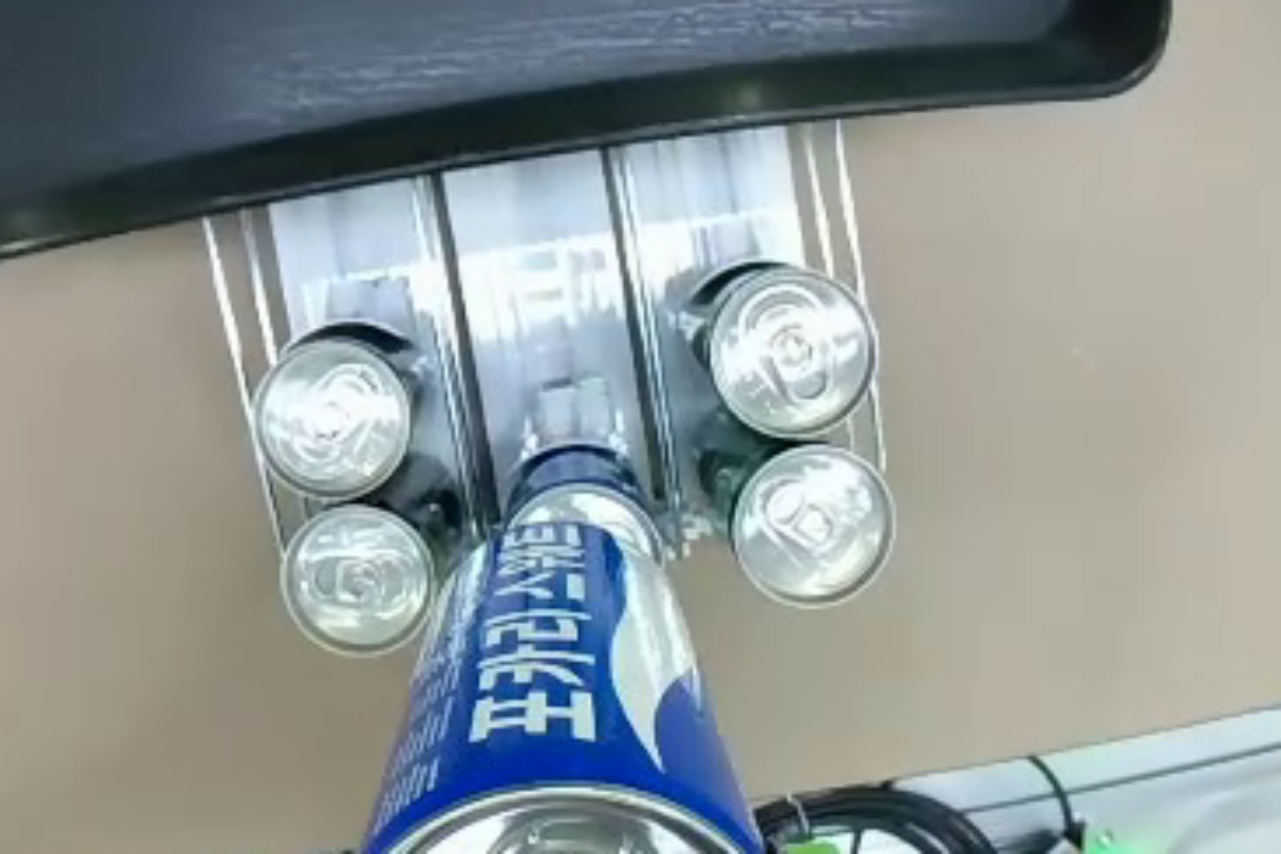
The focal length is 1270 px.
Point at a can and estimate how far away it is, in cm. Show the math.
Location: (782, 337)
Endpoints: (746, 263), (829, 429)
Apparent span = √((829 - 746)² + (429 - 263)²) = 186 px
Actual span ≈ 5.7 cm
Distance = focal length · actual span / apparent span = 1270 · 5.7 / 186 = 38.9 cm
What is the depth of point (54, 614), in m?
0.563
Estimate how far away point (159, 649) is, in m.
0.563
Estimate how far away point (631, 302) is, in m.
0.502
